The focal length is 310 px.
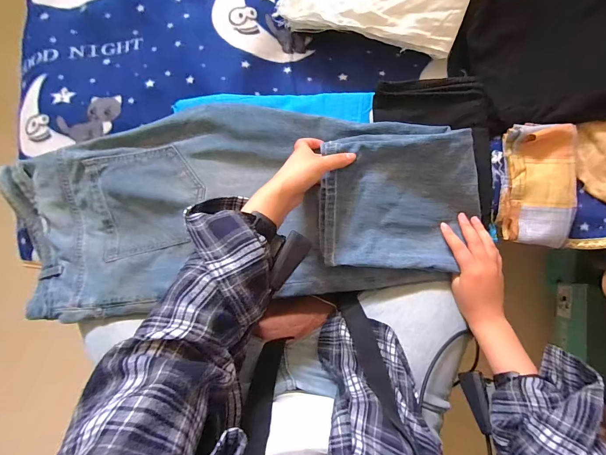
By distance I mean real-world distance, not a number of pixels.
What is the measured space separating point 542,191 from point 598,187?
0.362 feet

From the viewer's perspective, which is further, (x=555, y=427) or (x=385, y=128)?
(x=385, y=128)

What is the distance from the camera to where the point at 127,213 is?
1.618 feet

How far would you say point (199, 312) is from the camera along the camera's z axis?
0.28 meters

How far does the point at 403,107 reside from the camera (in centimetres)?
45.1

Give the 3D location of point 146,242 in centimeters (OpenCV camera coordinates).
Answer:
(-23.9, 2.3, 50.4)

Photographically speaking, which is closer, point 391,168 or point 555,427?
point 555,427

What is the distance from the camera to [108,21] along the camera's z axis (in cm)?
54.1

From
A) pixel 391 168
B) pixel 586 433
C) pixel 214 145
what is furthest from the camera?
pixel 214 145

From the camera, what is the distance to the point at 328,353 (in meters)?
0.43

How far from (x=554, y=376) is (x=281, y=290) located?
0.38m

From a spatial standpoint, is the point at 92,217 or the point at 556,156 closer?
the point at 556,156

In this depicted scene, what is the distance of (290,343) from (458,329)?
0.24 meters

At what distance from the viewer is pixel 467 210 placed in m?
0.43

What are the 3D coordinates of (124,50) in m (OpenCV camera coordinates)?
(-0.299, -0.300, 0.542)

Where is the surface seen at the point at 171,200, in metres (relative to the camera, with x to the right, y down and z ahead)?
(-0.192, -0.040, 0.478)

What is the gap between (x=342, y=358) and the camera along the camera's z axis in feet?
1.40

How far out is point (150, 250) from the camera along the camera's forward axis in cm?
50.5

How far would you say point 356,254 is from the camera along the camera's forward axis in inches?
17.45

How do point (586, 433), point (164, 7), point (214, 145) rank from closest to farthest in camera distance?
point (586, 433)
point (214, 145)
point (164, 7)

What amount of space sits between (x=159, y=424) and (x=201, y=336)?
65mm

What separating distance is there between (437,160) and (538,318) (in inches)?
32.95

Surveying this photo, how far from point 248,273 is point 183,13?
18.53 inches
